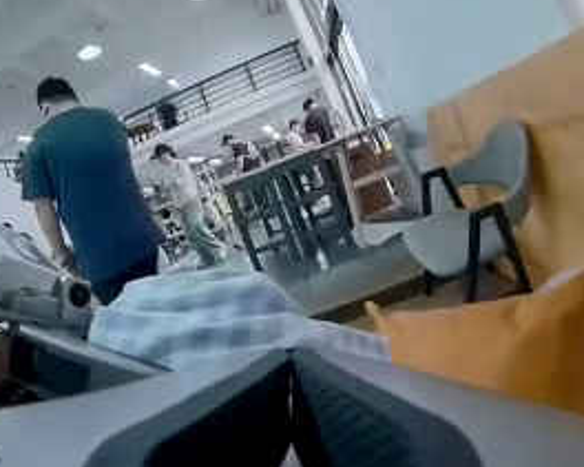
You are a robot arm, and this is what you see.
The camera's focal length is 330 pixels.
1. Give me the difference in range between the point at <361, 293> and the point at <85, 193>, the first being farther.
50 centimetres
2. Which has the lower depth value, the point at <450, 237> or the point at <456, 346>?
The point at <456, 346>
3. distance from camera to the point at <456, 65>?
135 centimetres
